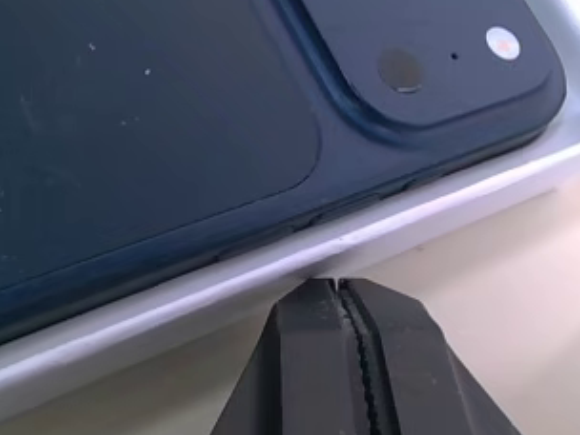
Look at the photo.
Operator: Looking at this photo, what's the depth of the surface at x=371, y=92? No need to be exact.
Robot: Around 11cm.
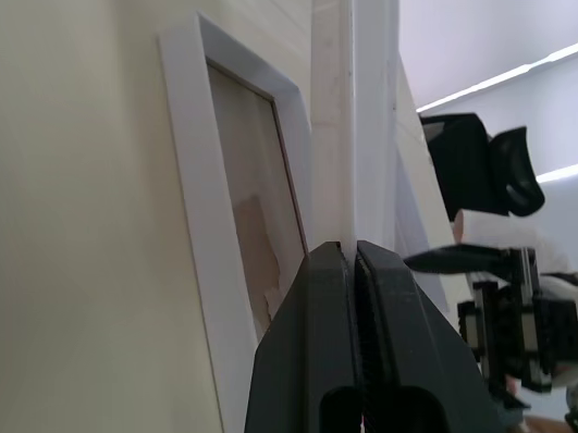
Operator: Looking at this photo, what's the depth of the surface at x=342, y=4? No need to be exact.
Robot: Around 10cm.
